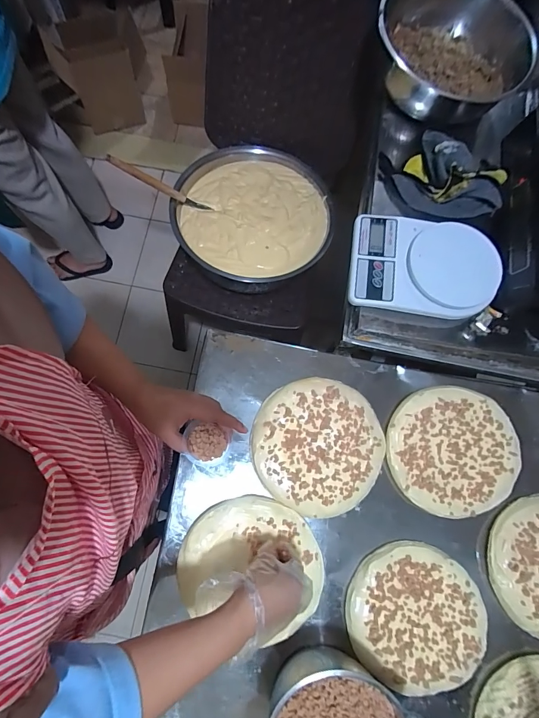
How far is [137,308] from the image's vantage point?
4.409 feet

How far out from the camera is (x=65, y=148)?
104.3cm

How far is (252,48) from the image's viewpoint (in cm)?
78.6

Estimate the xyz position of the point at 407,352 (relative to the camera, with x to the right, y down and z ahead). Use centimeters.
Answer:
(21.5, -0.5, 58.2)

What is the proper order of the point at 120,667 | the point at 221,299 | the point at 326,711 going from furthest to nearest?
the point at 221,299
the point at 326,711
the point at 120,667

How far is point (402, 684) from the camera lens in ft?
1.474

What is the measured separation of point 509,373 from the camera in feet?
1.932

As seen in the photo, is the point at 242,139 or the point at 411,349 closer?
the point at 411,349

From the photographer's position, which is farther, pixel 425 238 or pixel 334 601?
pixel 425 238

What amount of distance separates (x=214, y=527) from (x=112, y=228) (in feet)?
4.408

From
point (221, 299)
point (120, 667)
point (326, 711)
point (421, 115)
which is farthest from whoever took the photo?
point (221, 299)

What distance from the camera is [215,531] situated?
0.470 m

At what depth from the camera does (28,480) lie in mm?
208

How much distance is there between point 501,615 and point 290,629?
0.322 meters

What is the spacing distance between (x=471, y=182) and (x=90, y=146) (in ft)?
5.108

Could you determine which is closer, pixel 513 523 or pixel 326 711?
pixel 326 711

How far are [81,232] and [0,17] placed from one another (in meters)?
0.528

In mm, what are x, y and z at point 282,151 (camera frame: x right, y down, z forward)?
(24, -511, 940)

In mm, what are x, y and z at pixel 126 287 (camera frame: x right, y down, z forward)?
(-566, -271, 1355)

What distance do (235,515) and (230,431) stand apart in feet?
0.436

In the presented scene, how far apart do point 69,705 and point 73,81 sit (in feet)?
6.199

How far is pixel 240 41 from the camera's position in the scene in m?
0.772

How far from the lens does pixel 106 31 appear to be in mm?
1416
